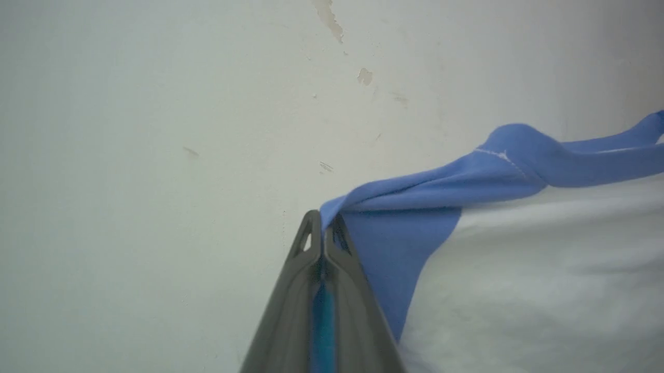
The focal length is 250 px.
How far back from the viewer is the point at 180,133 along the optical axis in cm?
21.0

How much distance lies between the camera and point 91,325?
24.5cm

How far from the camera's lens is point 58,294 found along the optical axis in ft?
0.809

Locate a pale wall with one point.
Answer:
(155, 130)

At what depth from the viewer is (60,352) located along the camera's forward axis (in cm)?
25.8

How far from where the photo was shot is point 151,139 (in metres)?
0.206

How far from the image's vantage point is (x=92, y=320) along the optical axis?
244mm
